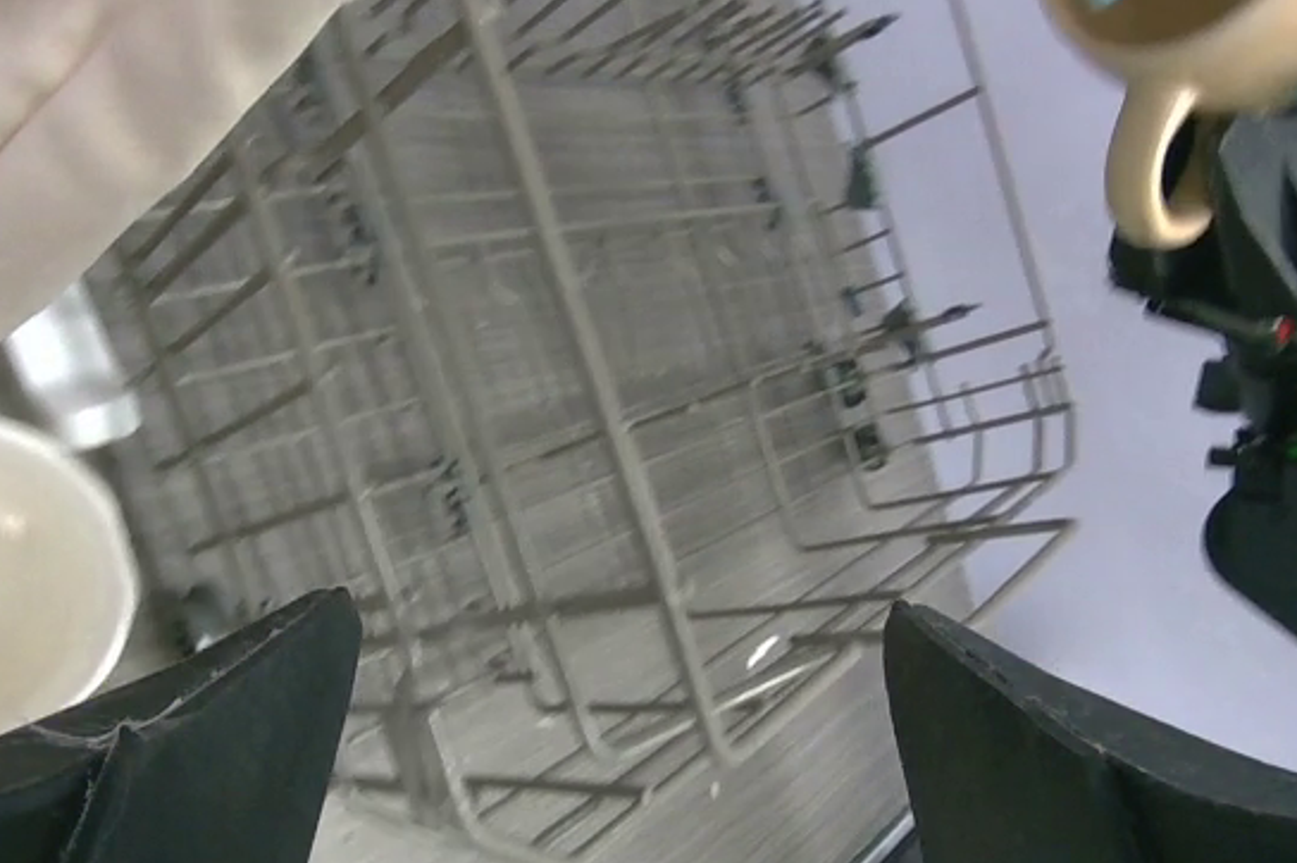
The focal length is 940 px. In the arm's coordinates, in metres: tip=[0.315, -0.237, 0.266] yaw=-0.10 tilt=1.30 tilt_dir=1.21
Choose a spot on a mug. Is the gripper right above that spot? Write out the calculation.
Mug: at (1243, 22)
Where the gripper would land: (126, 714)
Error right in the image ≈ 0.129 m
Error up in the image ≈ 0.153 m
Image right, in the arm's axes = (cos(yaw), sin(yaw)) = (cos(-0.10), sin(-0.10)) = (0.995, -0.100)
Image up, in the arm's axes = (-sin(yaw), cos(yaw)) = (0.100, 0.995)
Move = error right × image right + error up × image up = 0.129 × (0.995, -0.100) + 0.153 × (0.100, 0.995) = (0.144, 0.139) m
Goal = tip + move = (0.315, -0.237) + (0.144, 0.139) = (0.459, -0.098) m
Distance to move = √(0.144² + 0.139²) = 0.200 m
Lined up (within 0.02 m)? 0.200 ≥ 0.02, so no
